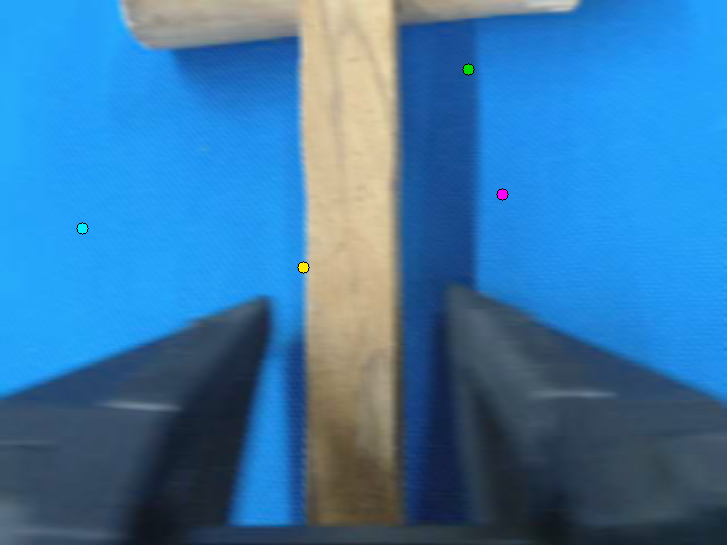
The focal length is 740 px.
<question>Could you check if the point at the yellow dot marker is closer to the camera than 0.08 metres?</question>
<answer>nope</answer>
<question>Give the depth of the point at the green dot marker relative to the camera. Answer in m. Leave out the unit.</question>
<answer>0.198</answer>
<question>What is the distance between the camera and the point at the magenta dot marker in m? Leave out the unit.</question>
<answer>0.183</answer>
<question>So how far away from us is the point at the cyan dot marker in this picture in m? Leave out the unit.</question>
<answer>0.201</answer>
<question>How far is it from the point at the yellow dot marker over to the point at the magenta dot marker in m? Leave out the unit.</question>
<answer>0.052</answer>
